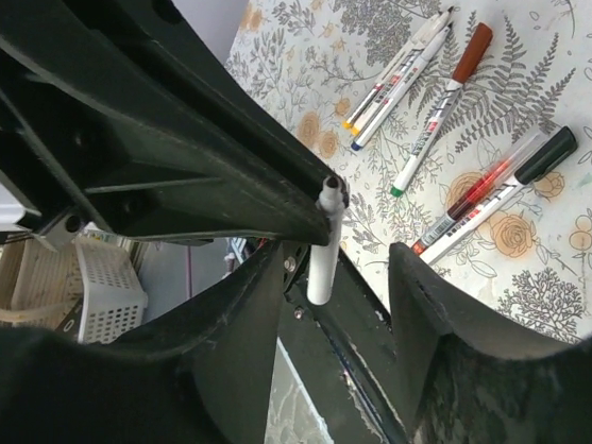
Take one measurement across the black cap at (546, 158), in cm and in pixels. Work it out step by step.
Real size ~ 4.1 cm
Opposite edges: (520, 183), (573, 134)
Apparent size = sqrt((573 - 520)**2 + (183 - 134)**2) = 72 px
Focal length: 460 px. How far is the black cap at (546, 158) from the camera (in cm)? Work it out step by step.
Distance from the camera = focal length * real size / apparent size = 460 * 4.1 / 72 = 26.2 cm
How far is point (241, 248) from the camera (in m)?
0.562
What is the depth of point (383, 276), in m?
0.378
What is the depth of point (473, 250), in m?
0.316
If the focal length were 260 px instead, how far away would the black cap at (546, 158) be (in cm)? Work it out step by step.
Distance from the camera = focal length * real size / apparent size = 260 * 4.1 / 72 = 14.8 cm
